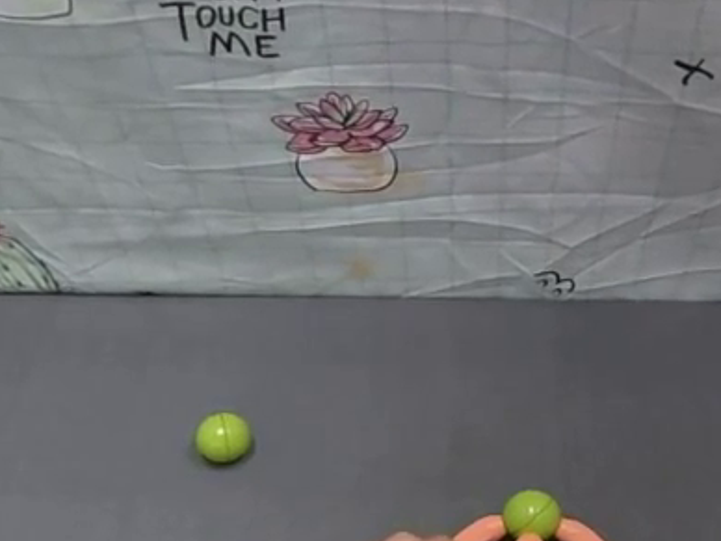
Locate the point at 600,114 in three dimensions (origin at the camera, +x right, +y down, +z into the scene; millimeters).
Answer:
(151, -107, 545)

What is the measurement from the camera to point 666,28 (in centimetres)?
48.8

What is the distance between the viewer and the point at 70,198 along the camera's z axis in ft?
2.142

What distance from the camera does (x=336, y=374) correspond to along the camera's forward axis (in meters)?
0.641

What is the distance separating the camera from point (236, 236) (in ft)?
2.154

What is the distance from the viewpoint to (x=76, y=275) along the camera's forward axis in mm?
706

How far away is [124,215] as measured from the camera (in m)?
0.656

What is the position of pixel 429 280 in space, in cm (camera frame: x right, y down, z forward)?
(5.4, 0.9, 67.0)

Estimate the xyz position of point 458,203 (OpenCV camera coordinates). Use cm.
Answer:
(7.0, -5.0, 61.5)

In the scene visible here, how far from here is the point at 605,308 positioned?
2.178ft

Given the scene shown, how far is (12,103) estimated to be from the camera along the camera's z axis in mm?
596

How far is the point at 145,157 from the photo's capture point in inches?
24.06
